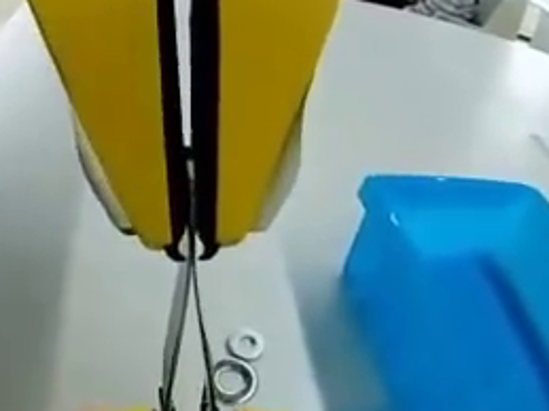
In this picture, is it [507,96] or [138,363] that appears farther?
[507,96]

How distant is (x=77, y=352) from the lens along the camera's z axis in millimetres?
156

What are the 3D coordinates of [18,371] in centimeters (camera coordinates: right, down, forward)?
(-9.5, 6.4, 14.1)

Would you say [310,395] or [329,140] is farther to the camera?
[329,140]

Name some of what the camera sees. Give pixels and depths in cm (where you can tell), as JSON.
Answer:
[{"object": "washers", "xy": [238, 367], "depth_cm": 16.8}, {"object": "tweezers", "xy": [179, 331]}]

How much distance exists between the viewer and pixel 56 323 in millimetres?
162

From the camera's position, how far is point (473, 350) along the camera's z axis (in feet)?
0.641

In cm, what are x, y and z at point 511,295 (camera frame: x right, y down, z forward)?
(13.8, 5.0, 22.8)

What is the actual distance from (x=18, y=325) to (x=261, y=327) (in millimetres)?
103

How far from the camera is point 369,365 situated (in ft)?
0.595

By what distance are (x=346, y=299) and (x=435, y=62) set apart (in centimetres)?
45.0

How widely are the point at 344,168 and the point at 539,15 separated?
130.15 inches

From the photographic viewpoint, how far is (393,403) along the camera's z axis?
0.165 m

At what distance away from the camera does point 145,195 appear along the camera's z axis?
0.181ft

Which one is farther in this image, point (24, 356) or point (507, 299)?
point (507, 299)

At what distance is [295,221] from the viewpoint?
24.4 cm

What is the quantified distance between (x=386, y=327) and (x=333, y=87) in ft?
0.898

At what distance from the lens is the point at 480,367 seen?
188 mm
